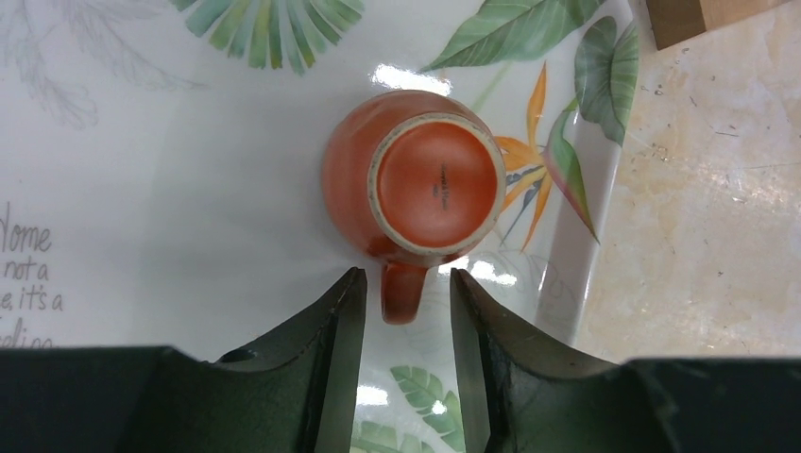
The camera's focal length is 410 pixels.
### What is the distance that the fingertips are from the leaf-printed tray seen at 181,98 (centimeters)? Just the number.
10.4

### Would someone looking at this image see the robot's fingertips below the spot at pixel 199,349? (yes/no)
no

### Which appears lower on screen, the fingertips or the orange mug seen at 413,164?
the fingertips

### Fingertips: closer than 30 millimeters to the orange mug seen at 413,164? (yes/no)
no

